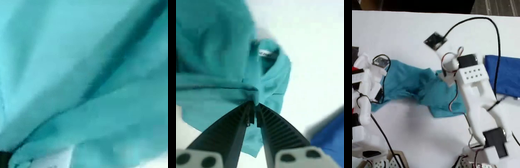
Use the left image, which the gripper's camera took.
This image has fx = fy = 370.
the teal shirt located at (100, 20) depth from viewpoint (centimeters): 11.5
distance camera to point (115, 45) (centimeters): 12.0
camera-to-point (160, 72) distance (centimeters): 12.3
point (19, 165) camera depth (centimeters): 12.2
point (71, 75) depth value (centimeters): 11.9
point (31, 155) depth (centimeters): 12.1
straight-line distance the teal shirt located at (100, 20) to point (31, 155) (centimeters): 4.8
